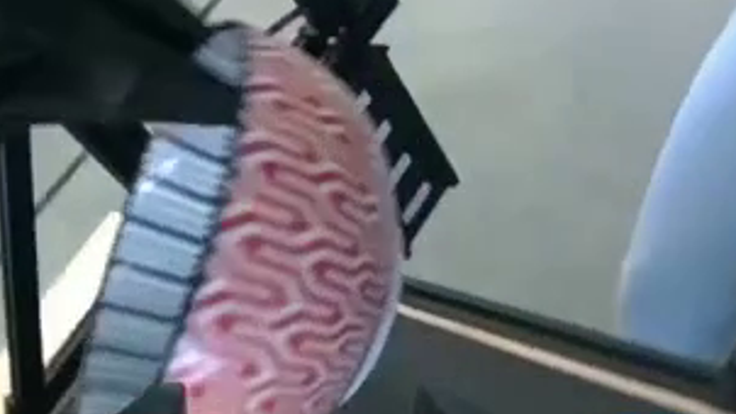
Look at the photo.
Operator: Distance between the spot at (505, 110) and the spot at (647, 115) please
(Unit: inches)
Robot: About 11.5 in.
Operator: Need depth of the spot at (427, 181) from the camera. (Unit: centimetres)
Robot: About 79.0 cm.
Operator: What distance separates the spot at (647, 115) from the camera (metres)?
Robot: About 1.573 m.
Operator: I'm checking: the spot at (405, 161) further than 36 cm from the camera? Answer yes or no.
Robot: Yes.
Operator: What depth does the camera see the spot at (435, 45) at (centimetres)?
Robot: About 204.3 cm.
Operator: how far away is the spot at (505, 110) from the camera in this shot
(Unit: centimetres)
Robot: About 176.4 cm.
